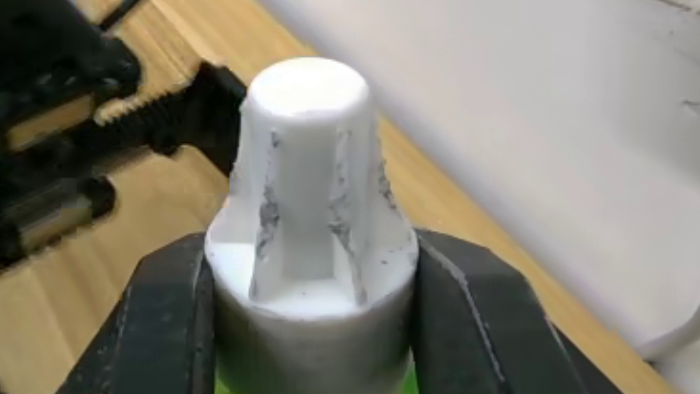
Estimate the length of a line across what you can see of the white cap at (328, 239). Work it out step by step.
Real size ≈ 2.4 cm
Endpoints: (207, 252), (411, 231)
Size in the image = sqrt((411 - 207)^2 + (252 - 231)^2) = 205 px
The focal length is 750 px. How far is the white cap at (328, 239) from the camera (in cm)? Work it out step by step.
Distance from the camera = focal length * real size / size in the image = 750 * 2.4 / 205 = 8.8 cm
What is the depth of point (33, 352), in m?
0.33
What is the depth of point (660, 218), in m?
0.28
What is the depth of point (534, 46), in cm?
30.0
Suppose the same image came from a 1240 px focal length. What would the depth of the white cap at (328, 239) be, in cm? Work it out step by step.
Distance from the camera = focal length * real size / size in the image = 1240 * 2.4 / 205 = 14.5 cm
